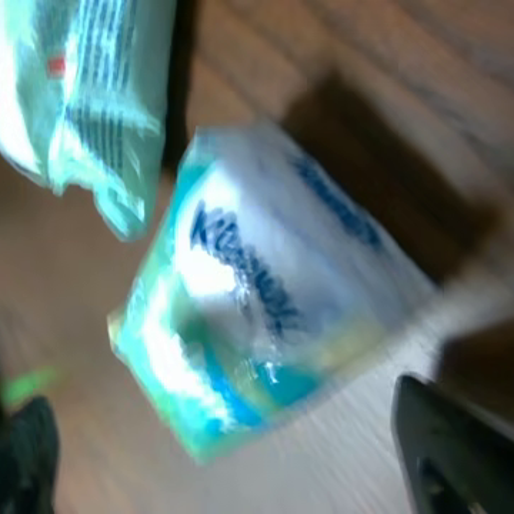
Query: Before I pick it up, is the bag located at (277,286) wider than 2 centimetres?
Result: yes
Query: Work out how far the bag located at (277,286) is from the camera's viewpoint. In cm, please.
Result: approximately 8.4 centimetres
